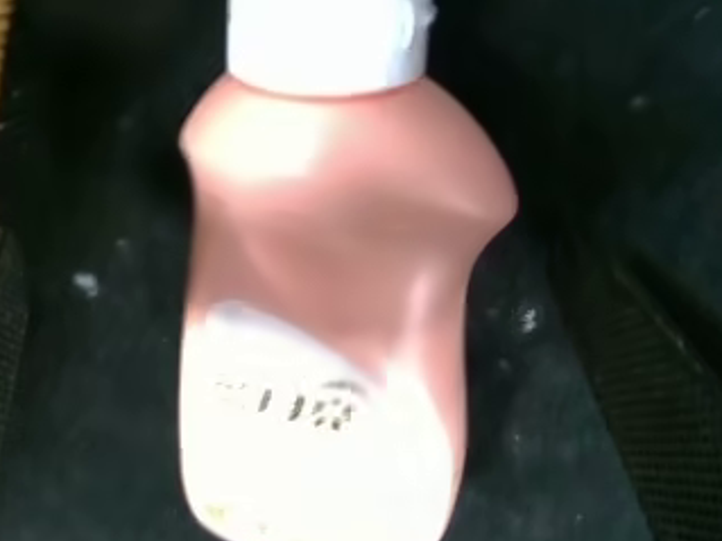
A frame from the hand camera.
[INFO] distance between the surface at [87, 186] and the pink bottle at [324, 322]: 6.3 centimetres.
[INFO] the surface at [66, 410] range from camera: 17.0 centimetres.
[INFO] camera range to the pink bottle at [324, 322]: 10.8 centimetres.
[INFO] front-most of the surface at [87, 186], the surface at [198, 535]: The surface at [87, 186].
